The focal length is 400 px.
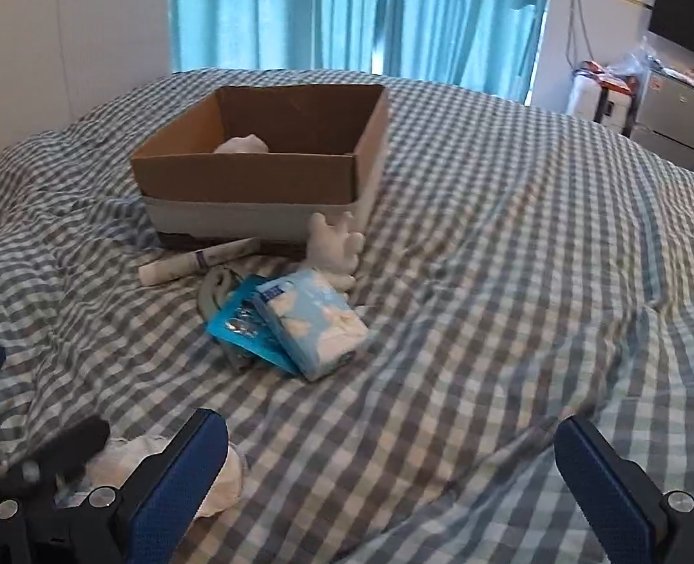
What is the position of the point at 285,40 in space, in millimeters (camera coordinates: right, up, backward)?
(-262, 928, -1321)

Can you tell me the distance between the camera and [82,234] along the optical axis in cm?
39.0

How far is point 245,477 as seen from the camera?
19.1 cm

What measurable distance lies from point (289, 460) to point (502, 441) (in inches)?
4.72

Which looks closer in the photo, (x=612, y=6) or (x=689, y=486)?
(x=689, y=486)

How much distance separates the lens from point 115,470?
15.6 cm

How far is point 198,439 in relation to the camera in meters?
0.090

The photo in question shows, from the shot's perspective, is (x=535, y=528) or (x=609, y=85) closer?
(x=535, y=528)

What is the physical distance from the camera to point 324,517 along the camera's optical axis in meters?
0.176

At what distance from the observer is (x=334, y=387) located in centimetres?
23.8

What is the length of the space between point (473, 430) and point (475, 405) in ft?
0.058

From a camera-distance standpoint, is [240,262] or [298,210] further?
[240,262]

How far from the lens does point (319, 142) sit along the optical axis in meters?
0.469

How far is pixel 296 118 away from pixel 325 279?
0.858 ft

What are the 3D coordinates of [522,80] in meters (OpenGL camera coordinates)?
(0.982, 1.191, -1.933)

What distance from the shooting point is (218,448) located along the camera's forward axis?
0.328 ft

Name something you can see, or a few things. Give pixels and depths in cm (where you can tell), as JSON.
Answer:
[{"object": "open brown cardboard box", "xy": [264, 151]}, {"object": "light-blue tissue pack", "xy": [316, 320], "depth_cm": 25.4}, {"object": "checked blue-and-white bedspread", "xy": [521, 287], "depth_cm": 29.4}]

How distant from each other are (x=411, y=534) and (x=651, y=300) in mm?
287
